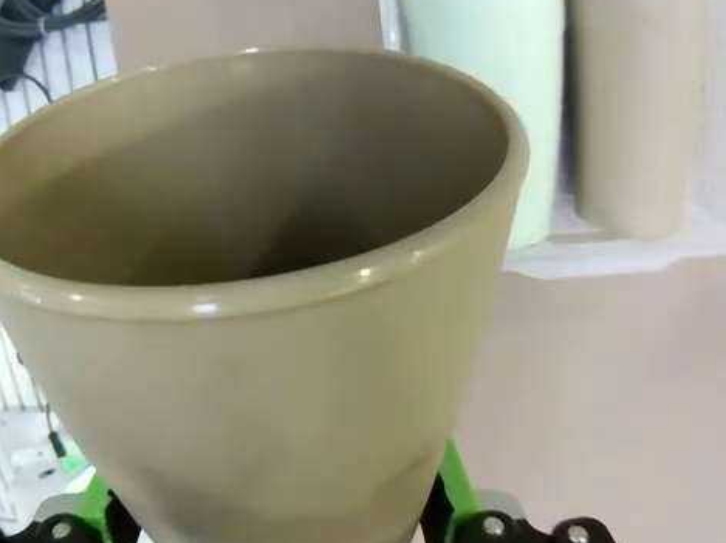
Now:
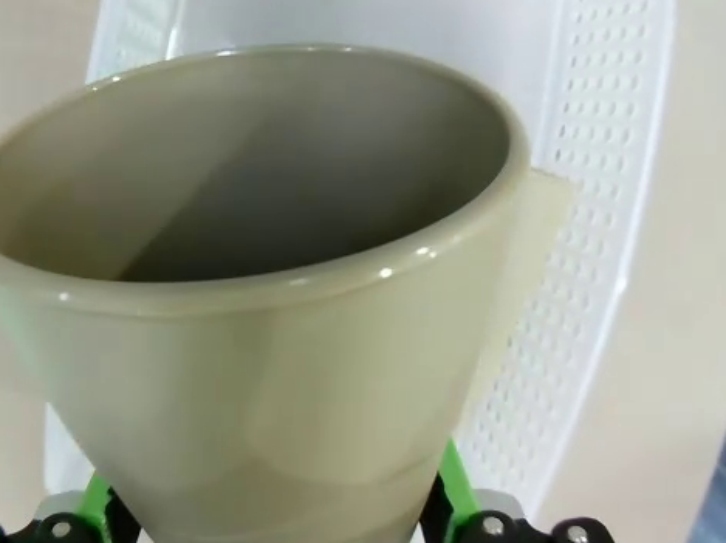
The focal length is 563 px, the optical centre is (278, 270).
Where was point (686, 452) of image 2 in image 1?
out of view
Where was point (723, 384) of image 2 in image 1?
out of view
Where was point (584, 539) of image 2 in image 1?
on the gripper
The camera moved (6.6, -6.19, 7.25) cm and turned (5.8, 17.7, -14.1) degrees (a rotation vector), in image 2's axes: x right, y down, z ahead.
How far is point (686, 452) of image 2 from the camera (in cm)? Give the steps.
Same point in image 1: out of view, so can't triangulate
Depth ≈ 29.8 cm
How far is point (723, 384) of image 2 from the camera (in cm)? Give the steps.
Same point in image 1: out of view, so can't triangulate
Depth ≈ 29.3 cm
